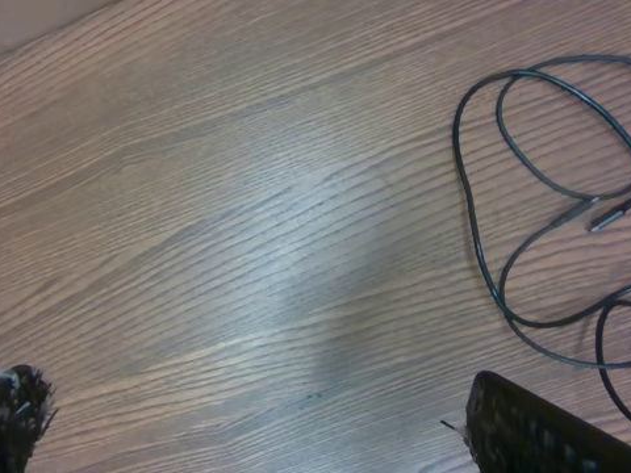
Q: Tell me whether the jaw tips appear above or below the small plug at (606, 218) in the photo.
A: below
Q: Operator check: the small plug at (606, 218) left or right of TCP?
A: right
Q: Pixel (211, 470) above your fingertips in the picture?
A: no
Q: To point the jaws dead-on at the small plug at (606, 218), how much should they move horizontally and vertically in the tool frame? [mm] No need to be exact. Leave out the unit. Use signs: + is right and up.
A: 303, -71
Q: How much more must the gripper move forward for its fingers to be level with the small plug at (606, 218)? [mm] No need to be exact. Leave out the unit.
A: 276
